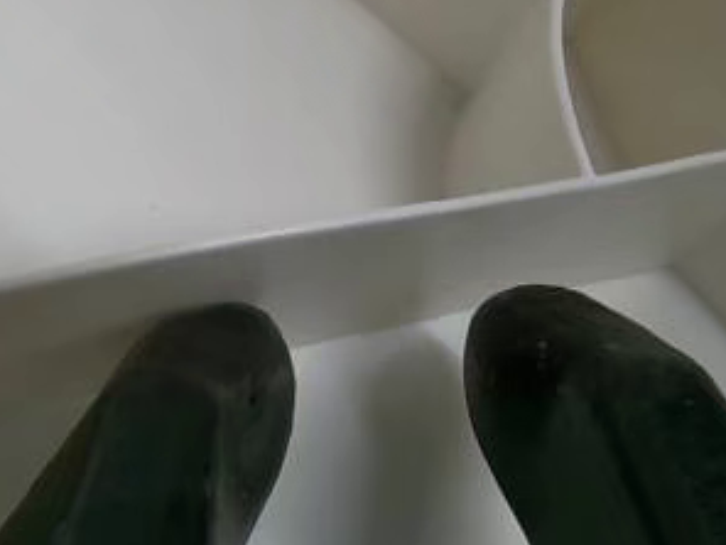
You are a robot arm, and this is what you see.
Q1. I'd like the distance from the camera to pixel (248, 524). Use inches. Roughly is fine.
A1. ~3 in

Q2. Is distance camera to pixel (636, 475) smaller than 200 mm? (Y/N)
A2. Y

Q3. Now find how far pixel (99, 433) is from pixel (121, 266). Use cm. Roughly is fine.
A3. ~2 cm

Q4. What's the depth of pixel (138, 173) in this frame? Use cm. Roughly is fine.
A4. ~12 cm

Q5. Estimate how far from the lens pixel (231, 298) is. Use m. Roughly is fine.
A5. ~0.10 m

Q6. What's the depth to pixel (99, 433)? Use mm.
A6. ~70 mm

